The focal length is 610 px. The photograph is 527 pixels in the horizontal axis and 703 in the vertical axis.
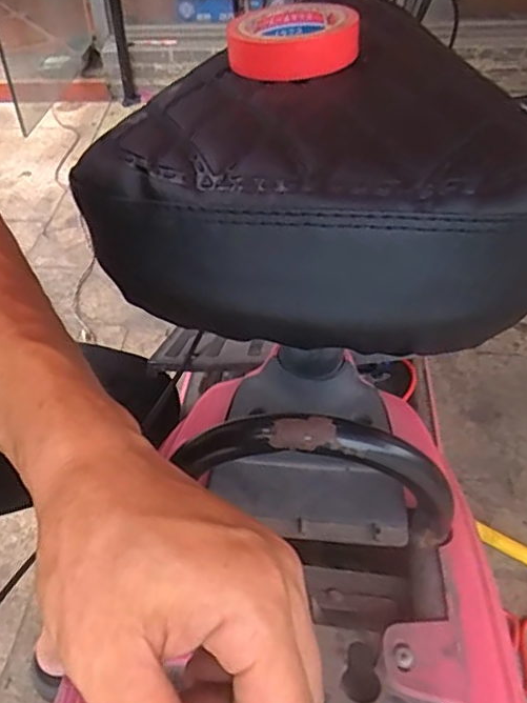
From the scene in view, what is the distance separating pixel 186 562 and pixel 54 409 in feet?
0.24

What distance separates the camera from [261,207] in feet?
0.64

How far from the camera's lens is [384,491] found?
34.8 cm

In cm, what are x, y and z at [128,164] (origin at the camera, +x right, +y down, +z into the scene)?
(-4.9, -6.8, 21.6)

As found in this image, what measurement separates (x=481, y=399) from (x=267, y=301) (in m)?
1.00

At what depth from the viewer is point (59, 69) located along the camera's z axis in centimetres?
194.1

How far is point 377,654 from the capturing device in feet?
0.92

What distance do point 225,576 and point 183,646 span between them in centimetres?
2.8

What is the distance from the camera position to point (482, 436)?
1.06m

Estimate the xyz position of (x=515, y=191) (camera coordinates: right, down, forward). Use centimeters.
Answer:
(8.3, -5.3, 20.4)

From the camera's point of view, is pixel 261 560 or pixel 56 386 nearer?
pixel 261 560

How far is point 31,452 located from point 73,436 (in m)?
0.02

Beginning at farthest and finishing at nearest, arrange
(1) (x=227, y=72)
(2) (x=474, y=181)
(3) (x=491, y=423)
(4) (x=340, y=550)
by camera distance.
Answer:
(3) (x=491, y=423), (4) (x=340, y=550), (1) (x=227, y=72), (2) (x=474, y=181)

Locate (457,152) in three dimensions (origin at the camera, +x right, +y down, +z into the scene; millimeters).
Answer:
(67, -70, 212)

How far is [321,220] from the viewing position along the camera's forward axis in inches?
7.58

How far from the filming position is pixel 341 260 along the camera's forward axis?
19.7cm

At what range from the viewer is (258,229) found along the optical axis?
0.20 meters

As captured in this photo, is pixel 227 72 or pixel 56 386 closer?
pixel 56 386

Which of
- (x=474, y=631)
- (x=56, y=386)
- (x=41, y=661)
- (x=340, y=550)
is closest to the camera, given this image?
(x=56, y=386)

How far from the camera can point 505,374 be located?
1.16 metres

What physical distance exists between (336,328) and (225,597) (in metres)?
0.09

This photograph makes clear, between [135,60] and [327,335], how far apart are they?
1.96 metres
